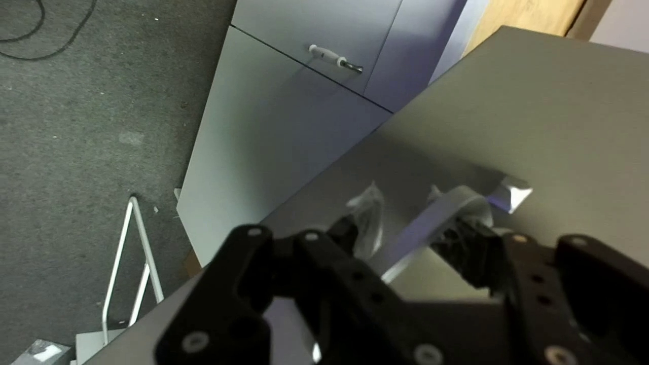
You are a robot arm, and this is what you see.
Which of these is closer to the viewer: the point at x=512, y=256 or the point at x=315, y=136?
The point at x=512, y=256
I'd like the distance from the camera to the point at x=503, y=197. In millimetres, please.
180 millimeters
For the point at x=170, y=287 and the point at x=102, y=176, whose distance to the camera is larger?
The point at x=170, y=287
